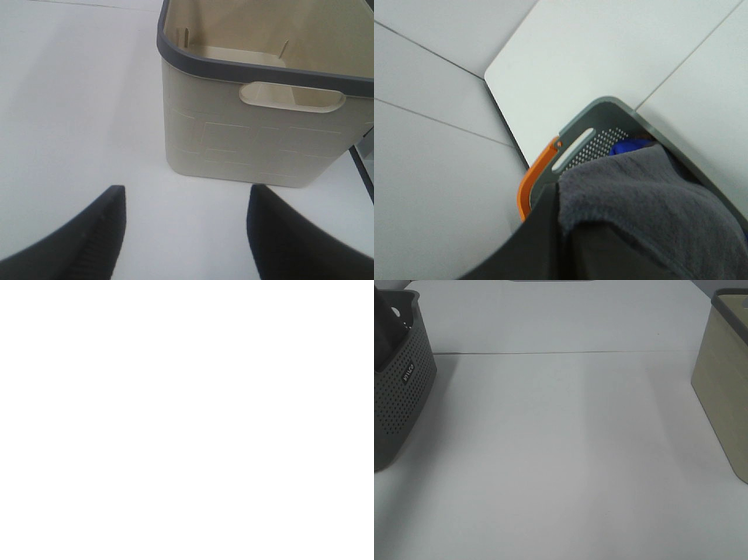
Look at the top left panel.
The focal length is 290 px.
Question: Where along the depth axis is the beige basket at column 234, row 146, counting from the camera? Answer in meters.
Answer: About 0.337 meters from the camera.

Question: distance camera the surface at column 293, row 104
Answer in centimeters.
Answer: 53.1 centimeters or so.

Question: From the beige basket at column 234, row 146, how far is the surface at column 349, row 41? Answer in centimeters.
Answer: The distance is about 20.8 centimeters.

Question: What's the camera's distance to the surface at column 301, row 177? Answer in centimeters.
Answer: 39.0 centimeters or so.

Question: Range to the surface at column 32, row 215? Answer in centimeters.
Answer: The depth is 35.4 centimeters.

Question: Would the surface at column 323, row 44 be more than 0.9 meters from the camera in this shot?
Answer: No.

